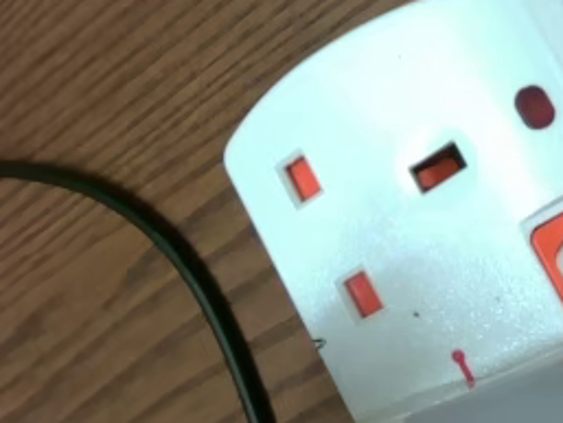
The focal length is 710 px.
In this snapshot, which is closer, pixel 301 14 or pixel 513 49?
pixel 513 49

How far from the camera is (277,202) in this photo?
0.125 m

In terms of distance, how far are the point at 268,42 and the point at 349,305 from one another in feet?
0.212

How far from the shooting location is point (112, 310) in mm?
183

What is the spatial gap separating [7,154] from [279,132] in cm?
10.3

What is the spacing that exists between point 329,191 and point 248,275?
47 mm

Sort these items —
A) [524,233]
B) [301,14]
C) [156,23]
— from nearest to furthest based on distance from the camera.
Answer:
1. [524,233]
2. [301,14]
3. [156,23]

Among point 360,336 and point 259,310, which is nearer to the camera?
point 360,336

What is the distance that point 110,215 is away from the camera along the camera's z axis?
182 mm

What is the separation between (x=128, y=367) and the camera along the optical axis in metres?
0.182

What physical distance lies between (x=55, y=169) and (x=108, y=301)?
36 mm

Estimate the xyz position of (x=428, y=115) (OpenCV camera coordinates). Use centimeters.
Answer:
(2.3, -1.5, 10.9)

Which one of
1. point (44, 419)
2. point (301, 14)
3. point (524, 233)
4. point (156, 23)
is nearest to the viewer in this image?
point (524, 233)

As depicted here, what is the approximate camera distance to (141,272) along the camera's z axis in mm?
178

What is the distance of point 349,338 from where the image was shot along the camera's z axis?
11.8 cm

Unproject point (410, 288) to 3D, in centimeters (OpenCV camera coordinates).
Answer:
(2.1, 1.2, 11.2)

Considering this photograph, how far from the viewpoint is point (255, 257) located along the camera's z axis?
160mm

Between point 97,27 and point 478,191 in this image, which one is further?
point 97,27

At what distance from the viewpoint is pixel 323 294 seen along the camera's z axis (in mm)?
121

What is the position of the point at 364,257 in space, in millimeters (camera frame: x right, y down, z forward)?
(14, 8, 116)

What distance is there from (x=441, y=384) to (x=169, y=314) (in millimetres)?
82

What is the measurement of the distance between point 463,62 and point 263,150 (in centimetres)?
3.8

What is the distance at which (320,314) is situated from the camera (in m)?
0.121
